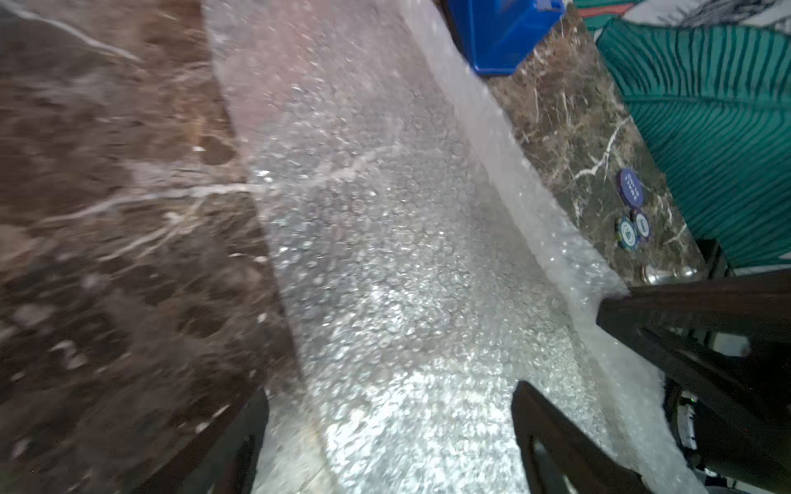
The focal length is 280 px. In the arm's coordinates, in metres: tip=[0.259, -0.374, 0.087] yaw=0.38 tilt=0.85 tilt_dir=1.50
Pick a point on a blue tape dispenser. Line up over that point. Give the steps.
Blue tape dispenser: pixel (501, 34)
Where the gripper would land: (333, 368)
Error right in the image ~ 0.111 m
Error up in the image ~ 0.231 m
Image right, in the arm's axes = (cos(yaw), sin(yaw)) = (cos(0.38), sin(0.38)) = (0.929, 0.371)
Image up, in the arm's axes = (-sin(yaw), cos(yaw)) = (-0.371, 0.929)
Move = error right * image right + error up * image up = 0.111 * (0.929, 0.371) + 0.231 * (-0.371, 0.929) = (0.017, 0.256) m
Goal = tip + move = (0.259, -0.374) + (0.017, 0.256) = (0.276, -0.118) m
Distance to move = sqrt(0.017**2 + 0.256**2) = 0.257 m
Lined up already (within 0.02 m)? 0.257 >= 0.02, so no
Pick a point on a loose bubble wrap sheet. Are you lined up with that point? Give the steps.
Loose bubble wrap sheet: pixel (385, 256)
Where the gripper would land: (333, 368)
Error right in the image ~ 0.031 m
Error up in the image ~ 0.062 m
Image right, in the arm's axes = (cos(yaw), sin(yaw)) = (cos(0.38), sin(0.38)) = (0.929, 0.371)
Image up, in the arm's axes = (-sin(yaw), cos(yaw)) = (-0.371, 0.929)
Move = error right * image right + error up * image up = 0.031 * (0.929, 0.371) + 0.062 * (-0.371, 0.929) = (0.006, 0.069) m
Goal = tip + move = (0.259, -0.374) + (0.006, 0.069) = (0.265, -0.305) m
Distance to move = sqrt(0.006**2 + 0.069**2) = 0.069 m
Lined up (within 0.02 m)? 0.069 >= 0.02, so no
